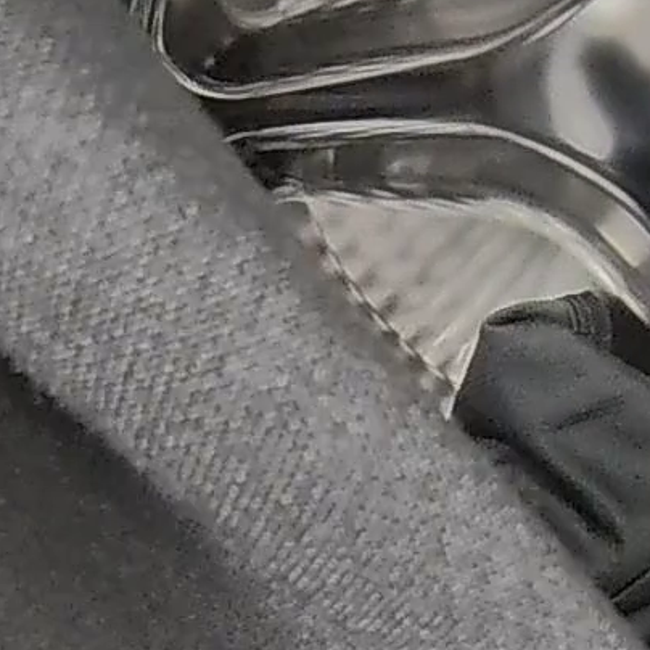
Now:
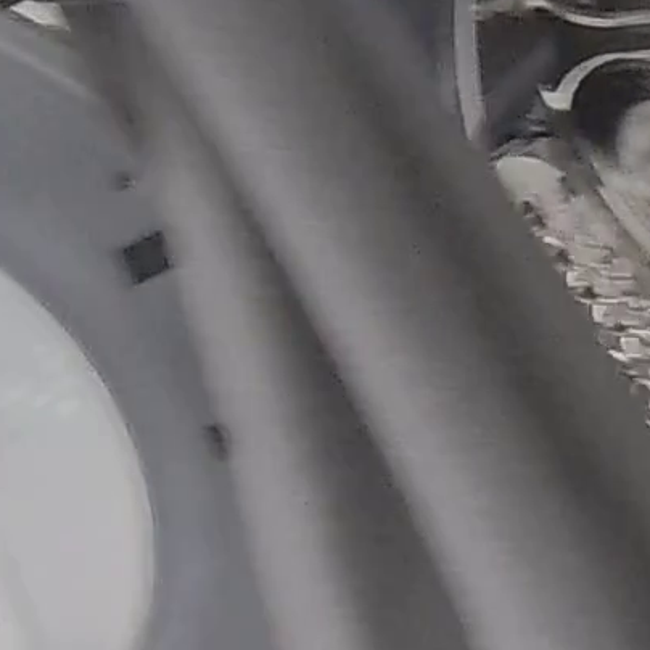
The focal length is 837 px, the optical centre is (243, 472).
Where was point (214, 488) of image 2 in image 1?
out of view
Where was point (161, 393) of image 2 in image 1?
out of view
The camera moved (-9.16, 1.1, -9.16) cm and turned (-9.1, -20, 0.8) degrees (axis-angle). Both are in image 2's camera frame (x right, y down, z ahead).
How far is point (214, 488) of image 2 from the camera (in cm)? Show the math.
Match in image 1: out of view, so can't triangulate
Depth: about 33.6 cm
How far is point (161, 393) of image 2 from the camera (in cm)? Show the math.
Match in image 1: out of view, so can't triangulate
Depth: about 31.9 cm
